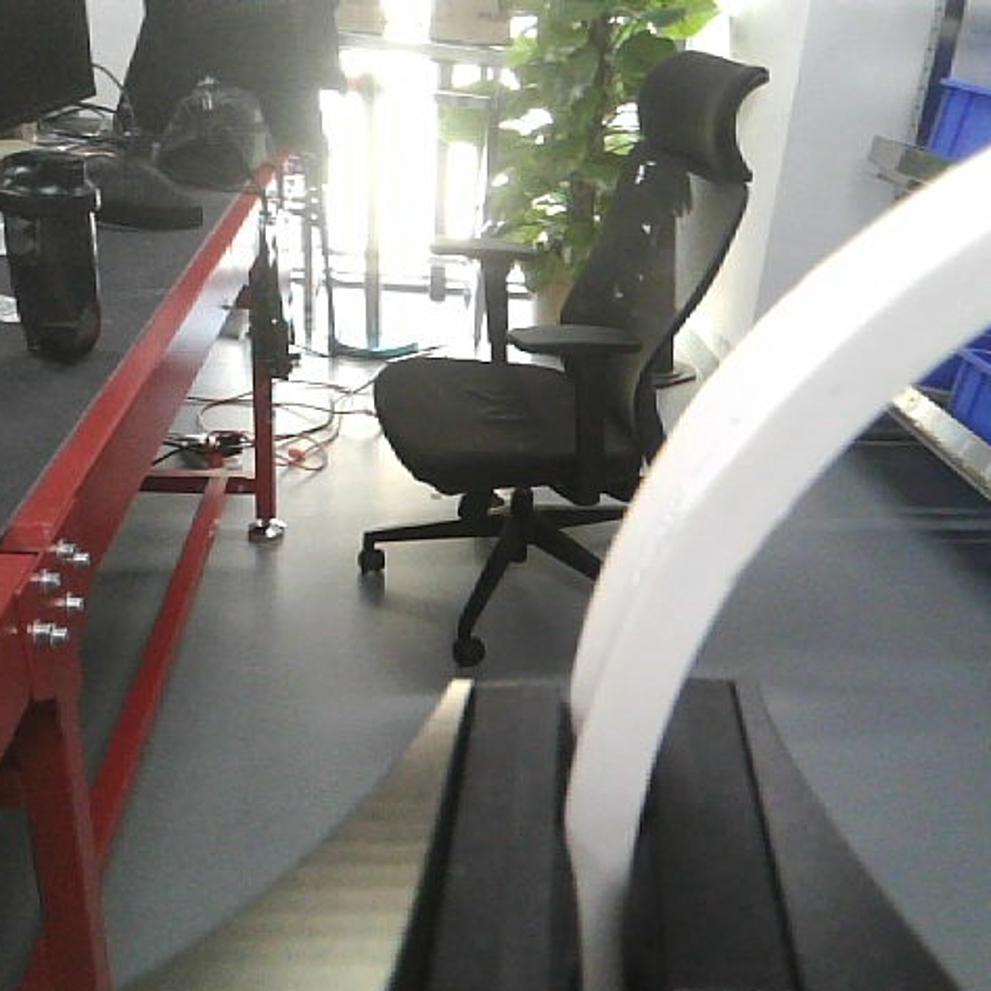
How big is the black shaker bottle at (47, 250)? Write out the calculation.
True span ≈ 19.0 cm
Opposite edges: (47, 151), (47, 356)
Span in the image = 356 - 151 = 205 px
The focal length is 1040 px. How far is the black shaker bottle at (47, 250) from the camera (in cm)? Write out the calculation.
Distance from the camera = focal length * true span / span in the image = 1040 * 19.0 / 205 = 96.4 cm
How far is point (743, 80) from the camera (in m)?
1.870
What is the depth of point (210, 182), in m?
1.925
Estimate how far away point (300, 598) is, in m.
2.080
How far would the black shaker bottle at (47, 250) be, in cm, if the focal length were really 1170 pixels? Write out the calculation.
Distance from the camera = focal length * true span / span in the image = 1170 * 19.0 / 205 = 108.4 cm
